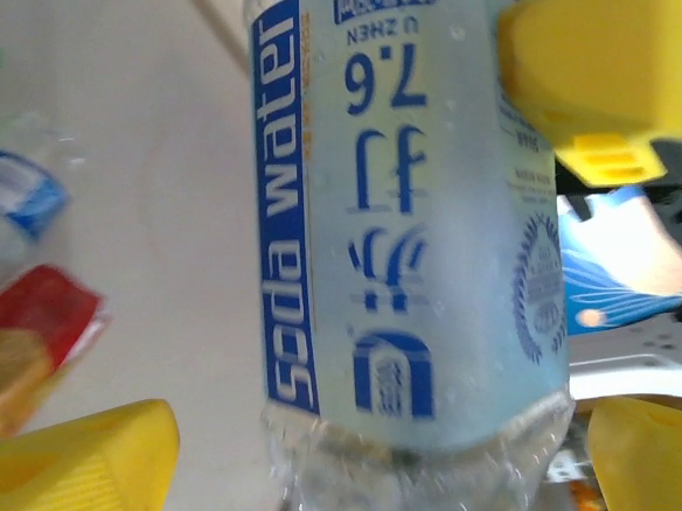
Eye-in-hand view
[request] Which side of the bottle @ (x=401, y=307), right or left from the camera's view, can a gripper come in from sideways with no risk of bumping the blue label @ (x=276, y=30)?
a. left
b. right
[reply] b
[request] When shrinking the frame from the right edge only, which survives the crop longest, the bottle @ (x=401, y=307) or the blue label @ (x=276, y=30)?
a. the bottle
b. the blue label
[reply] b
